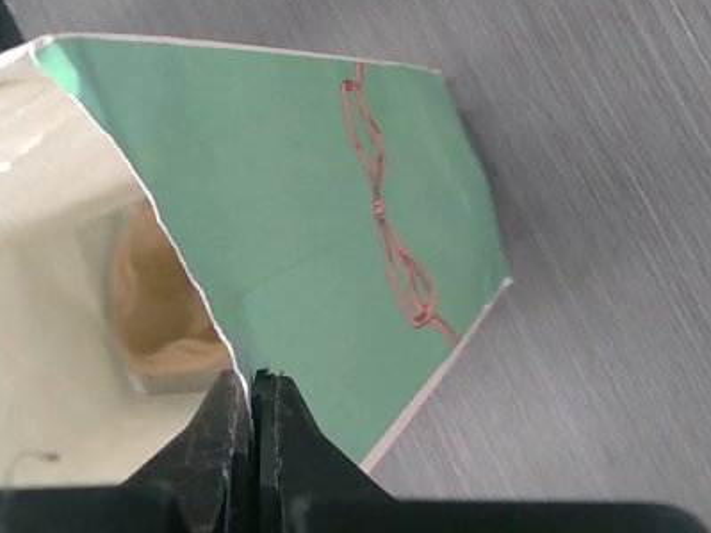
From the lens, the surface at (665, 157) is about 37.7 cm away.
From where the picture was taken, the surface at (424, 483) is about 41.8 cm away.
The surface at (424, 483) and the surface at (695, 230) sit about 20.1 cm from each other.
Comparing the surface at (578, 302) with the surface at (266, 91), the object at greater depth is the surface at (578, 302).
The distance between the lens and the surface at (0, 289) is 30.1 cm.
Between the surface at (665, 157) and the surface at (0, 289), the distance is 33.3 cm.
From the surface at (528, 189) to the surface at (578, 302) it is 6.6 cm.
In camera coordinates, the surface at (528, 189) has a depth of 39.1 cm.
